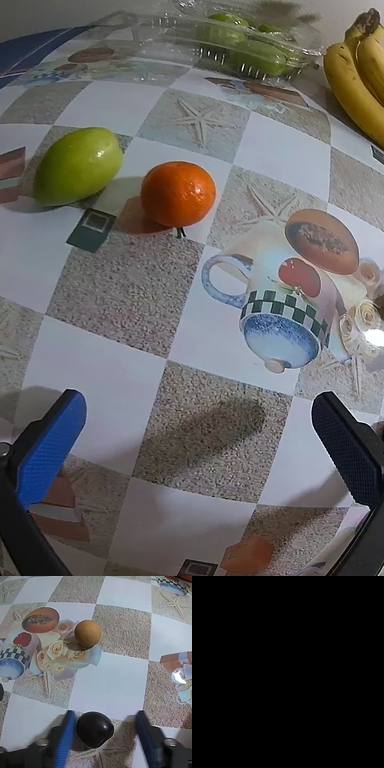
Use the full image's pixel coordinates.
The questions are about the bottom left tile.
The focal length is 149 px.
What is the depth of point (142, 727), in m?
0.098
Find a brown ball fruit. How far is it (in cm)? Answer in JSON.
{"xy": [87, 632], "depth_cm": 13.0}
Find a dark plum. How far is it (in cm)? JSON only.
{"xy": [94, 733], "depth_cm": 10.3}
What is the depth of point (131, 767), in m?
0.112
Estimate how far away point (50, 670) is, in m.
0.142
